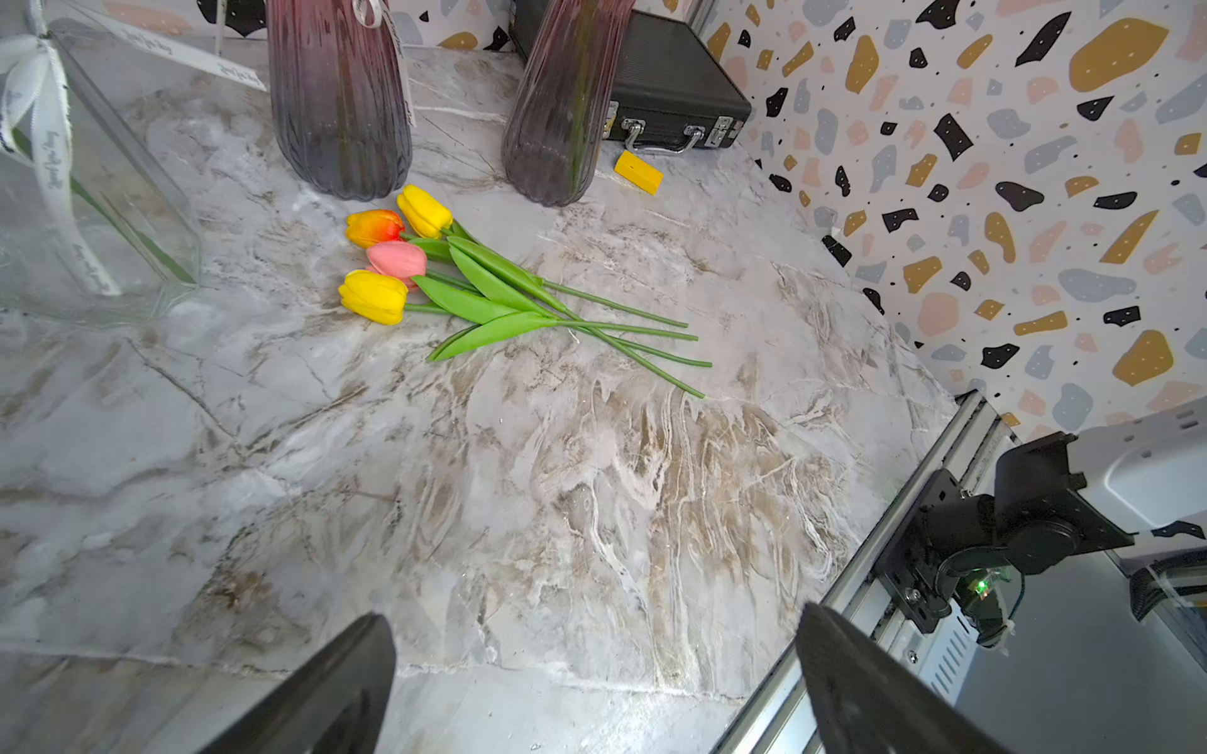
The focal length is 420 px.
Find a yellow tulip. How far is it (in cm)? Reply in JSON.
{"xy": [371, 294], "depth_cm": 30.7}
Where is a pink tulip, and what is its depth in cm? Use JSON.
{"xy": [396, 257], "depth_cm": 32.0}
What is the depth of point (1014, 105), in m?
0.521
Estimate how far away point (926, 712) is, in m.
0.063
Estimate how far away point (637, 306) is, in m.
0.445
